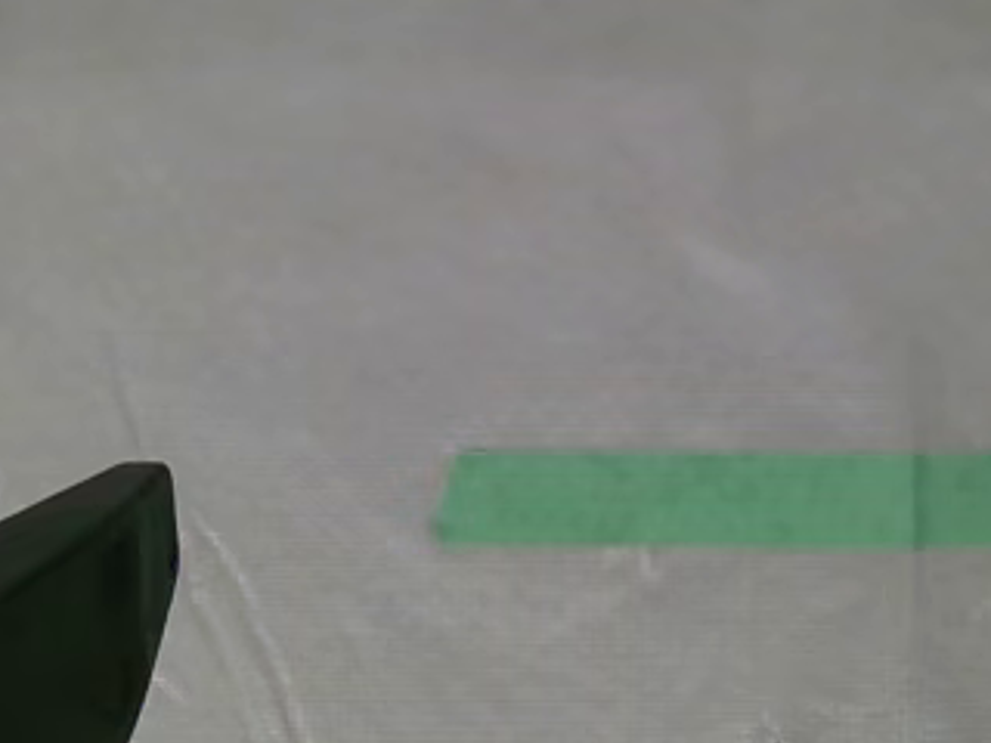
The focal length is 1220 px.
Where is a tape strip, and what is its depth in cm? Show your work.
Pixel: (723, 499)
Edge pixels: (868, 456), (868, 546)
Size in the image = 546 - 456 = 90 px
Physical size ~ 1.8 cm
Depth = focal length * physical size / size in the image = 1220 * 1.8 / 90 = 24.4 cm
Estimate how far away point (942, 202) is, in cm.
24.2
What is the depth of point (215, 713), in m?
0.240
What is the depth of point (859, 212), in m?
0.242
